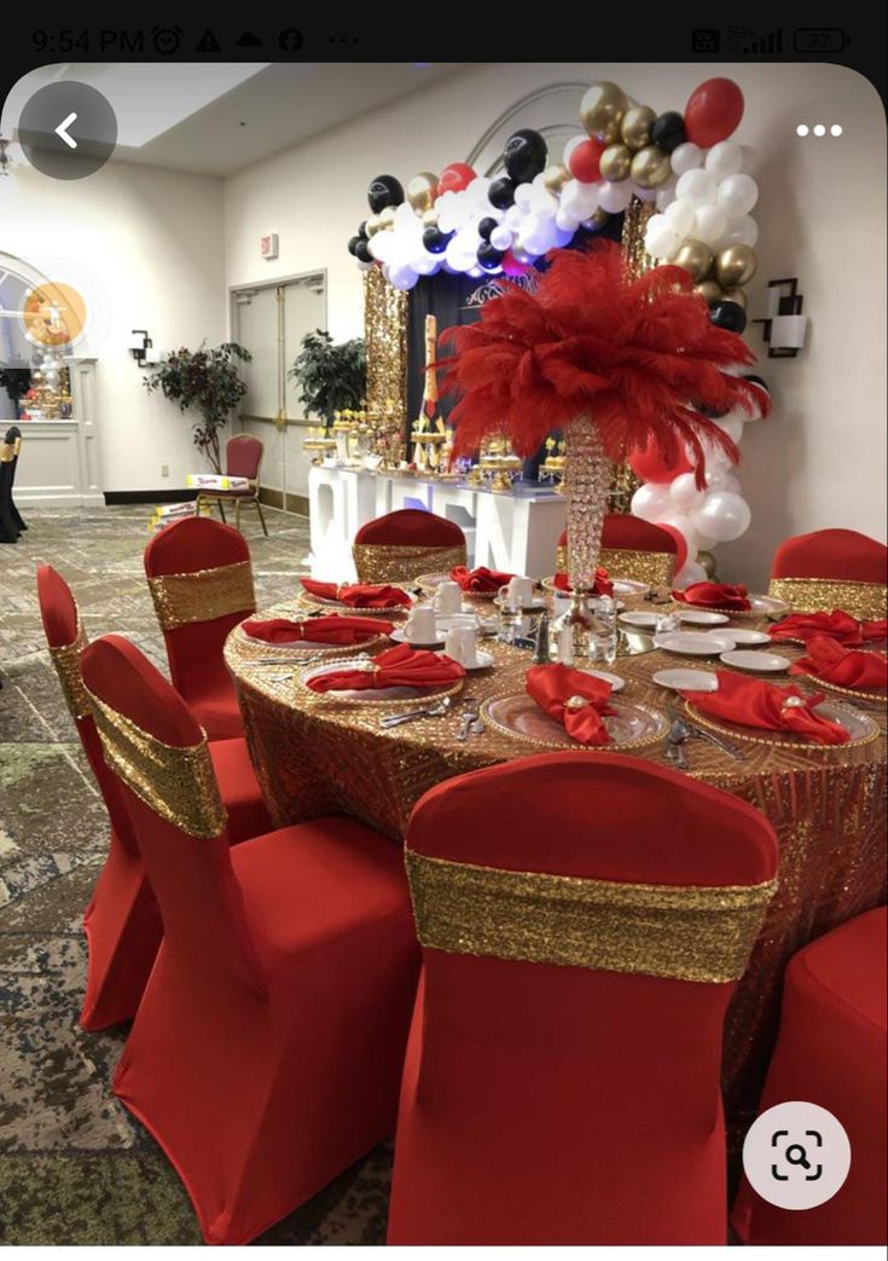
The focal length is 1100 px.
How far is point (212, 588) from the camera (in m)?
3.071
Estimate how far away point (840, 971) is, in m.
1.614
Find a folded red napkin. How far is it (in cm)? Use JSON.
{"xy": [767, 707], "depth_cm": 182.7}
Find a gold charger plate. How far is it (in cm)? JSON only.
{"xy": [790, 738], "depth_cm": 178.7}
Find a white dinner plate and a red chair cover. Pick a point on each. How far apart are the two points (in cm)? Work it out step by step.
White dinner plate: pixel (696, 642), depth ≈ 232.2 cm
Red chair cover: pixel (260, 989), depth ≈ 168.8 cm
Offset across the image ≈ 96.4 cm
Depth offset = 232.2 − 168.8 = 63.4 cm
Total distance = √(offset across the image² + depth offset²) = √(96.4² + 63.4²) = 115.4 cm
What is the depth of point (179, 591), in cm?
299.9
